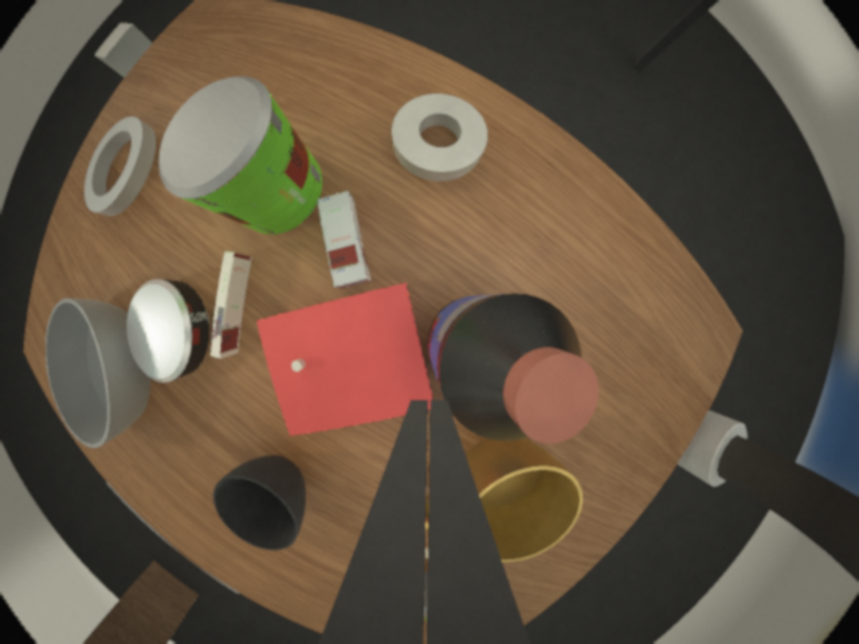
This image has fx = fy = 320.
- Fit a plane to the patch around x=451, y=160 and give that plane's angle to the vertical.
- Approximately 90 degrees
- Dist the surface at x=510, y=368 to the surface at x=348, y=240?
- Approximately 5.7 in
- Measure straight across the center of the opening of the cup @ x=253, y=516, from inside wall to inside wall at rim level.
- Approximately 2.7 in
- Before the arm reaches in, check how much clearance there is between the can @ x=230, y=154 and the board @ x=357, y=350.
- Approximately 2.4 in
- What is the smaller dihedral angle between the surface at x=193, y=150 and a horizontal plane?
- Approximately 0 degrees
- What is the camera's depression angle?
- Approximately 85 degrees
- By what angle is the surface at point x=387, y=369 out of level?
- Approximately 0 degrees
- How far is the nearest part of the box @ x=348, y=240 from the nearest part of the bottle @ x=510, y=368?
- Approximately 2.1 in
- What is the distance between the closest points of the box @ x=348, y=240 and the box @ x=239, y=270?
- Approximately 2.7 in
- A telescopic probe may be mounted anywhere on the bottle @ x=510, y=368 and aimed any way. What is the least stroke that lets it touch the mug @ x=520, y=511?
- Approximately 1.5 in
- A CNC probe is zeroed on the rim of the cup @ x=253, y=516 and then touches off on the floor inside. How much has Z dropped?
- Approximately 2.3 in
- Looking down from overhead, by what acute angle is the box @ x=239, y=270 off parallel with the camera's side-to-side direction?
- Approximately 79 degrees
